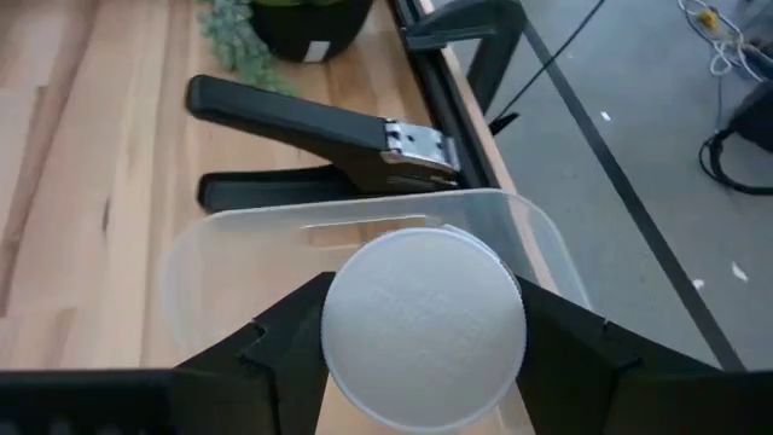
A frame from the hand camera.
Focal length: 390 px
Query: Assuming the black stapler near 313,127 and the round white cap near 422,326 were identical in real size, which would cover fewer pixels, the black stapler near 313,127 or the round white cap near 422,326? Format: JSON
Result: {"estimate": "the black stapler"}
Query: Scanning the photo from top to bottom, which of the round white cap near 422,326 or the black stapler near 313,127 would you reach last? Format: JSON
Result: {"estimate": "the round white cap"}
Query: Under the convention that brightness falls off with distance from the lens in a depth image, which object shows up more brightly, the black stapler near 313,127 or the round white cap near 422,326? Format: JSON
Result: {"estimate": "the round white cap"}
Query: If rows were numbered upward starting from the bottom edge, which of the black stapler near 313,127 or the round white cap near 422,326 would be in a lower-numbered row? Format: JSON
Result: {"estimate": "the round white cap"}
